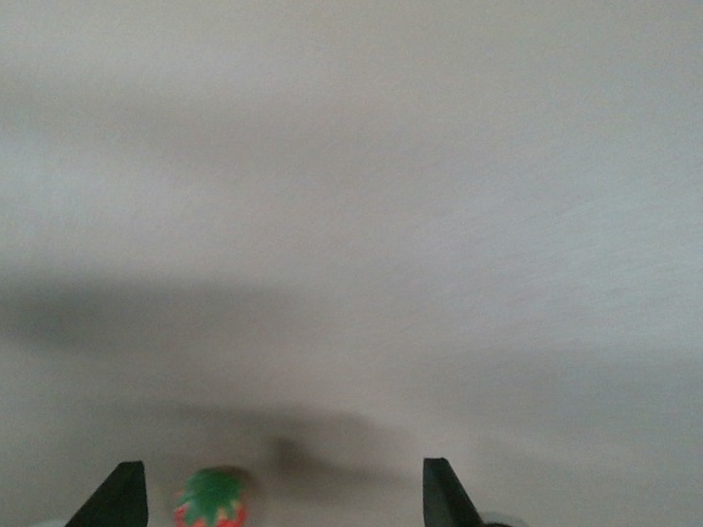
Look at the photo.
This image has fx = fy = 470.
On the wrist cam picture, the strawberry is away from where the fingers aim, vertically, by 31 millimetres down.
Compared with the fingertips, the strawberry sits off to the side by 33 millimetres left.
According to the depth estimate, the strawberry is 192 millimetres from the camera.
